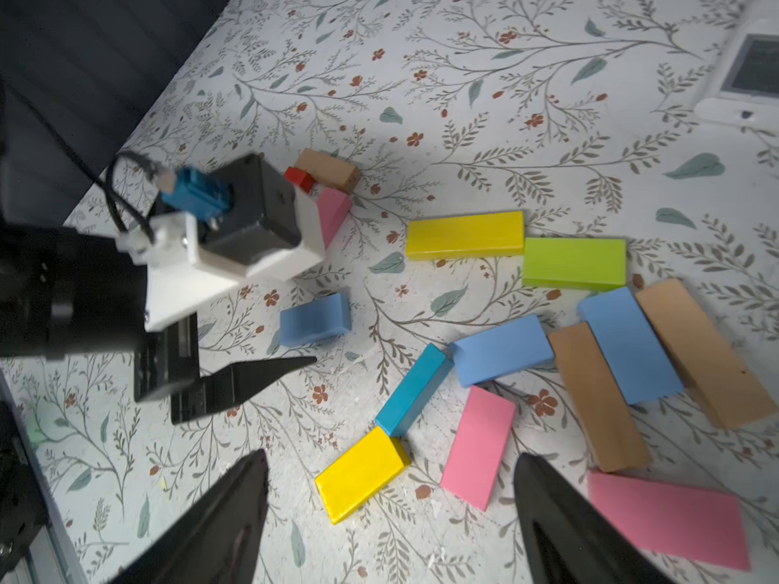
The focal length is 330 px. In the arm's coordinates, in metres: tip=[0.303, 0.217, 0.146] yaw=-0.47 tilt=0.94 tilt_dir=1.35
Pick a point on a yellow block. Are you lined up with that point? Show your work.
Yellow block: pixel (375, 459)
Where the gripper would land if it went straight down: (461, 461)
Gap right in the image ≈ -0.057 m
Gap up in the image ≈ 0.000 m
Image right, in the arm's axes = (cos(yaw), sin(yaw)) = (cos(-0.47), sin(-0.47)) = (0.892, -0.453)
Image up, in the arm's axes = (-sin(yaw), cos(yaw)) = (0.453, 0.892)
Move = gap right × image right + gap up × image up = -0.057 × (0.892, -0.453) + 0.000 × (0.453, 0.892) = (-0.051, 0.026) m
Target = tip + move = (0.303, 0.217) + (-0.051, 0.026) = (0.252, 0.243) m
Length of the move = √((-0.051)² + 0.026²) = 0.057 m
Lined up (within 0.02 m)? 0.057 ≥ 0.02, so no
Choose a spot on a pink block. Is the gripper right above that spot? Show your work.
Pink block: pixel (469, 477)
Where the gripper would land if it went straight down: (461, 461)
Gap right in the image ≈ 0.004 m
Gap up in the image ≈ -0.008 m
Image right, in the arm's axes = (cos(yaw), sin(yaw)) = (cos(-0.47), sin(-0.47)) = (0.892, -0.453)
Image up, in the arm's axes = (-sin(yaw), cos(yaw)) = (0.453, 0.892)
Move = gap right × image right + gap up × image up = 0.004 × (0.892, -0.453) + (-0.008) × (0.453, 0.892) = (0.000, -0.009) m
Target = tip + move = (0.303, 0.217) + (0.000, -0.009) = (0.303, 0.208) m
Length of the move = √(0.000² + (-0.009)²) = 0.009 m
Lined up (within 0.02 m)? 0.009 < 0.02, so yes
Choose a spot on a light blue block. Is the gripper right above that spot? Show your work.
Light blue block: pixel (628, 341)
Where the gripper would land if it went straight down: (461, 461)
Gap right in the image ≈ 0.102 m
Gap up in the image ≈ 0.060 m
Image right, in the arm's axes = (cos(yaw), sin(yaw)) = (cos(-0.47), sin(-0.47)) = (0.892, -0.453)
Image up, in the arm's axes = (-sin(yaw), cos(yaw)) = (0.453, 0.892)
Move = gap right × image right + gap up × image up = 0.102 × (0.892, -0.453) + 0.060 × (0.453, 0.892) = (0.118, 0.007) m
Target = tip + move = (0.303, 0.217) + (0.118, 0.007) = (0.421, 0.224) m
Length of the move = √(0.118² + 0.007²) = 0.118 m
Lined up (within 0.02 m)? 0.118 ≥ 0.02, so no
